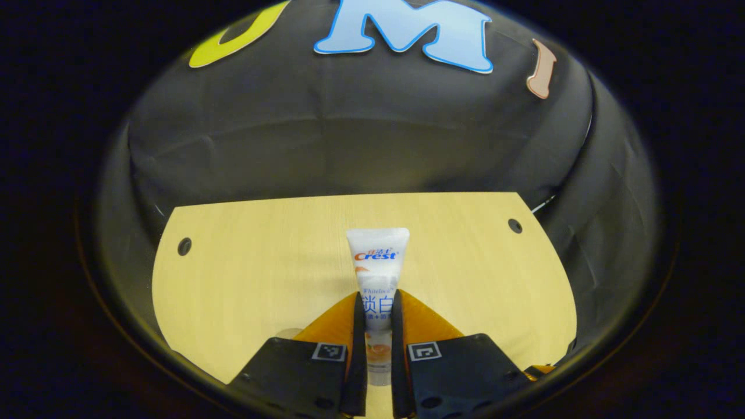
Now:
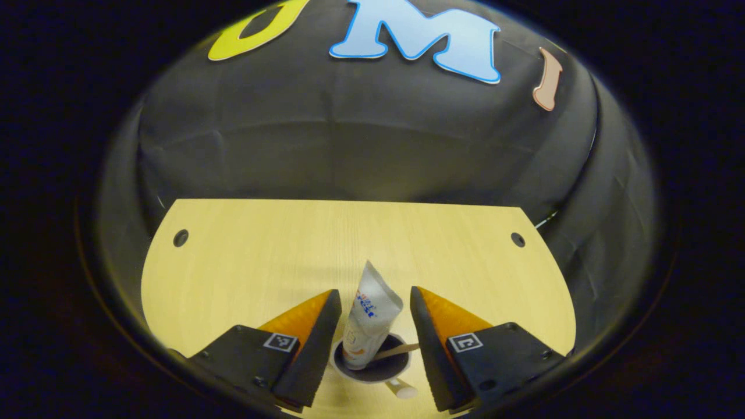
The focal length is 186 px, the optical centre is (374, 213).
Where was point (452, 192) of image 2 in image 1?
[447, 180]
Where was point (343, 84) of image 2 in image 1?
[330, 80]
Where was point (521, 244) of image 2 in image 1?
[518, 230]
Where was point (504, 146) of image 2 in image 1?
[498, 134]
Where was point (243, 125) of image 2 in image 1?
[233, 129]
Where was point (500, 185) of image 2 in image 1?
[495, 172]
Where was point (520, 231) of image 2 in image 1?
[517, 217]
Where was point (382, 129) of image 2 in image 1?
[374, 122]
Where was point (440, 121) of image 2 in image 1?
[432, 112]
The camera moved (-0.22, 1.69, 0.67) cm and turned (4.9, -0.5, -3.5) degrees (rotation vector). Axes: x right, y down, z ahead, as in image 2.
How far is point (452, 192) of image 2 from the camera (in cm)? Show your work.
Same point in image 1: (447, 180)
Lens distortion: small
With the camera's turn undone = (447, 180) rotated by (-4.9, 0.5, 3.5) degrees = (449, 201)
Parallax in y = 201 - 192 = 9 px, too small to triangulate
Depth by eye ≈ 48.1 cm
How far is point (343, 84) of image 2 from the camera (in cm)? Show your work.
Same point in image 1: (330, 80)
Lens distortion: too large to triangulate
Depth by eye ≈ 26.2 cm
